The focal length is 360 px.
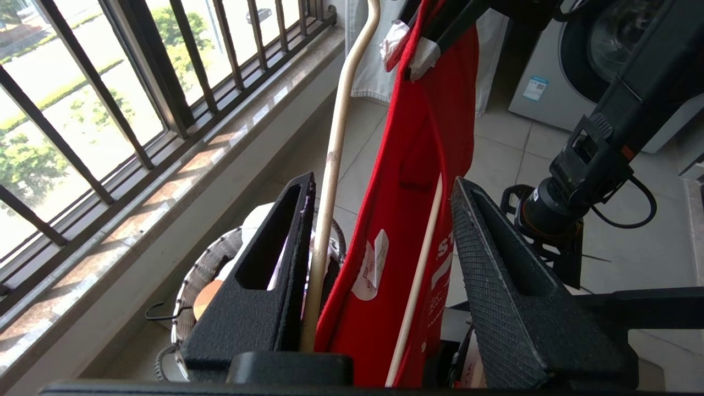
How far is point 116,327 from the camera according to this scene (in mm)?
749

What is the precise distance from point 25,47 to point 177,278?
536mm

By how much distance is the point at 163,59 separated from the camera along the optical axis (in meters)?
0.716

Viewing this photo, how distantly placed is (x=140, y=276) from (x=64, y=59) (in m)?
0.427

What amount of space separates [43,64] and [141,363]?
0.616 m

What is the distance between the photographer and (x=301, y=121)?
3.818ft

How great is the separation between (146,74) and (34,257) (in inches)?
15.49

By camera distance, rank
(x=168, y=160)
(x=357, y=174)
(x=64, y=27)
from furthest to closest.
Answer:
1. (x=357, y=174)
2. (x=168, y=160)
3. (x=64, y=27)

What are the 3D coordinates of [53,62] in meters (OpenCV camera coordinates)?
(-0.495, -0.227, 0.585)

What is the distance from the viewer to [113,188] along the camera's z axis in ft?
2.438

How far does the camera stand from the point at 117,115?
26.61 inches

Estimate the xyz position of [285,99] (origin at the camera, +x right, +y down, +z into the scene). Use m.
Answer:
(-0.207, -0.297, 1.045)

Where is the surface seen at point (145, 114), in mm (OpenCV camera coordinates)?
(-458, -191, 776)

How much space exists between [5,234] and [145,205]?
0.222 meters

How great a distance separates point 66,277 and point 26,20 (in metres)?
0.437

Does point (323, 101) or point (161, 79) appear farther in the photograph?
point (323, 101)

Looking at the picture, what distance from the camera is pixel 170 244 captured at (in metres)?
0.811

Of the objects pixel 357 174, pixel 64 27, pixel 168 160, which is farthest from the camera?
pixel 357 174

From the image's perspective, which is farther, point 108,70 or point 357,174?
point 357,174

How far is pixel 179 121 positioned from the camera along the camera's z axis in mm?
804

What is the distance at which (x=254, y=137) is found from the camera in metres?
0.970

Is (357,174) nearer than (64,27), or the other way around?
(64,27)

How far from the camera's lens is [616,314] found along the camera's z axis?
282 mm
